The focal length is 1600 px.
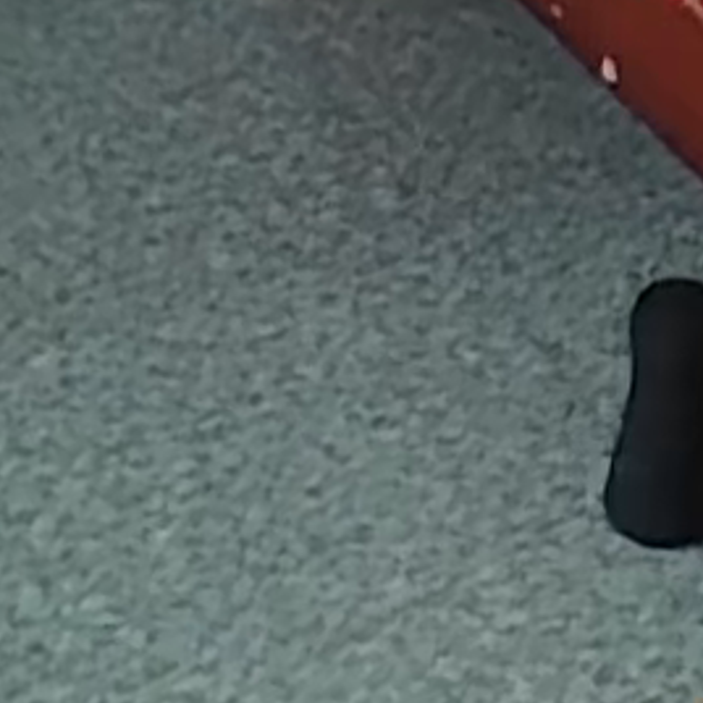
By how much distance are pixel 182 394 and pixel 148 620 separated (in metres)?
0.163

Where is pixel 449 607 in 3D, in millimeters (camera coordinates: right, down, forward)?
(56, 145, 911)

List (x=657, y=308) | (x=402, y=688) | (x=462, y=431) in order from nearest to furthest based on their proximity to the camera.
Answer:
(x=657, y=308) < (x=402, y=688) < (x=462, y=431)

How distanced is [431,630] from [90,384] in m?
0.279

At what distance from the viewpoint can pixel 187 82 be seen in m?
1.212

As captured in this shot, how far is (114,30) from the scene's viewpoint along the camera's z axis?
124.6 cm

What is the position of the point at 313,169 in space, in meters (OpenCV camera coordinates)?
(-0.027, -0.130, 1.141)

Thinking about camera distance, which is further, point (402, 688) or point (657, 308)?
point (402, 688)

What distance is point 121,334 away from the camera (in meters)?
1.050

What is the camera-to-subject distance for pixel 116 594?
92.6 cm

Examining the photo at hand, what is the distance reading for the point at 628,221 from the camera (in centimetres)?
110.6

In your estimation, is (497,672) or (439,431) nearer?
(497,672)

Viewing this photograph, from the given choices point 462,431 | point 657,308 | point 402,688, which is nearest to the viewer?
point 657,308

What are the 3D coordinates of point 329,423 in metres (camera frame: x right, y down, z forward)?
(-0.014, 0.045, 0.996)

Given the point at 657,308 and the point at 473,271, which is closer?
the point at 657,308

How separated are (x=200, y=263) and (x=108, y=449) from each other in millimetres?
162

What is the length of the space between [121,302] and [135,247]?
0.167 feet

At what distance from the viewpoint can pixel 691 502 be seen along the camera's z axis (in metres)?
0.919

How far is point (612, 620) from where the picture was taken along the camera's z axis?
0.899 meters

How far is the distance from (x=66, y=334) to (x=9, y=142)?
0.196 m

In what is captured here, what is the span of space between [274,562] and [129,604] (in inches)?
3.33

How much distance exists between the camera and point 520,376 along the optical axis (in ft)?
3.326

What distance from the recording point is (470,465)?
0.972 metres
